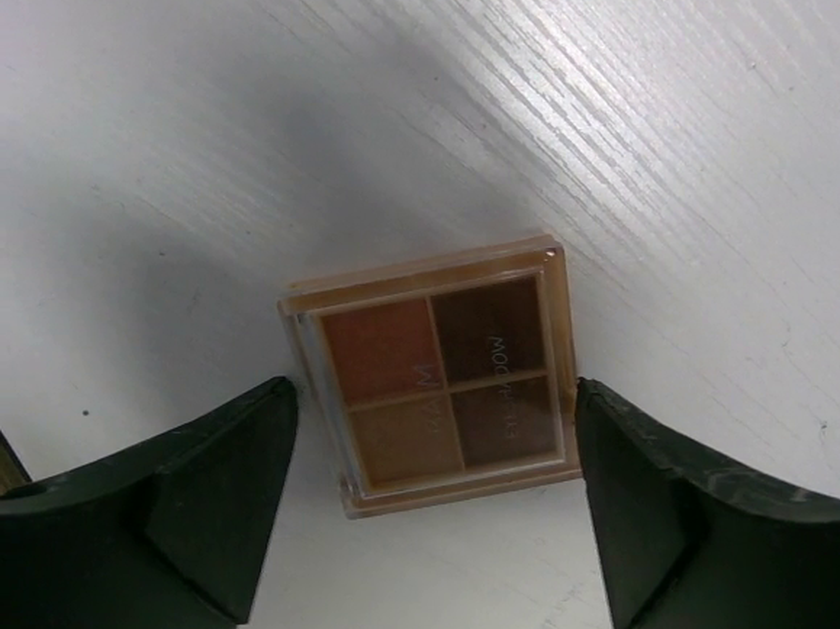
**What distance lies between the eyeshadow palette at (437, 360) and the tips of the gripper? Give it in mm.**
11 millimeters

